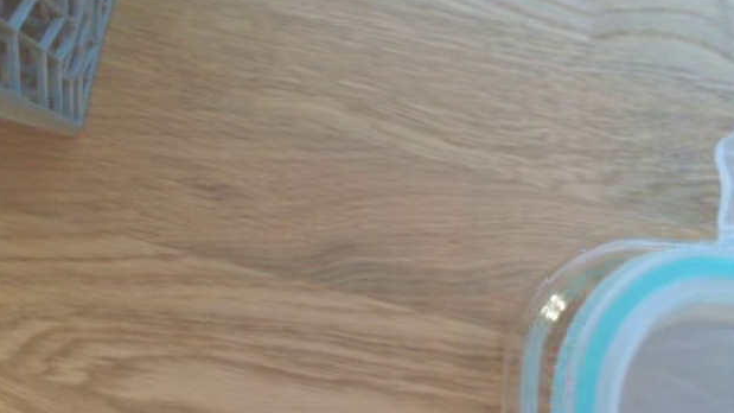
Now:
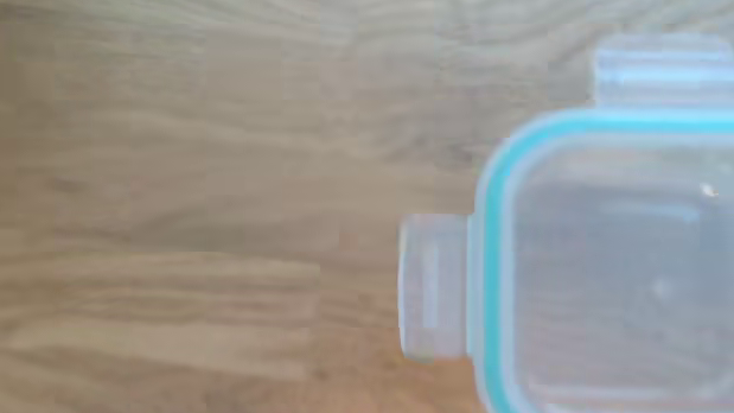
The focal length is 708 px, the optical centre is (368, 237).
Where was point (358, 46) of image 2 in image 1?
[598, 46]
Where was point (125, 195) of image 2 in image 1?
[286, 207]
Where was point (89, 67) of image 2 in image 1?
[252, 32]
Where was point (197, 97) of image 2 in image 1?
[388, 89]
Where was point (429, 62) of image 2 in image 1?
[684, 76]
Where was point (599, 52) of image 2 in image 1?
out of view
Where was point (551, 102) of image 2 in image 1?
out of view
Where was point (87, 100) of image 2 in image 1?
[246, 76]
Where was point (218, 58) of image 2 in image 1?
[420, 41]
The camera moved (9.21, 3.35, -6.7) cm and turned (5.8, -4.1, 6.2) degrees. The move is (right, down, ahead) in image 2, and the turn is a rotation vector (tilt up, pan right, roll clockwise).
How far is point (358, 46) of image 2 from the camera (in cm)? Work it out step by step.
Same point in image 1: (598, 46)
Lens distortion: small
Without the rotation = (598, 46) rotated by (-5.8, 4.1, -6.2) degrees = (631, 91)
Shift in x = 631 − 358 = 273 px
Pixels from centre = 631 − 368 = 263 px
Depth = (focal length × move right − pixels from centre × move ahead) / shift = (708 × 9.21 − 263 × (-6.7)) / 273 = (6520.68 − (-1762.1)) / 273 = 8282.78 / 273 = 30.3 cm
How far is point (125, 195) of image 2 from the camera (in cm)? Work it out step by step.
Same point in image 1: (286, 207)
Lens distortion: small
Without the rotation = (286, 207) rotated by (-5.8, 4.1, -6.2) degrees = (338, 285)
Shift in x = 338 − 125 = 213 px
Pixels from centre = 338 − 368 = -30 px
Depth = (focal length × move right − pixels from centre × move ahead) / shift = (708 × 9.21 − (-30) × (-6.7)) / 213 = (6520.68 − 201) / 213 = 6319.68 / 213 = 29.7 cm
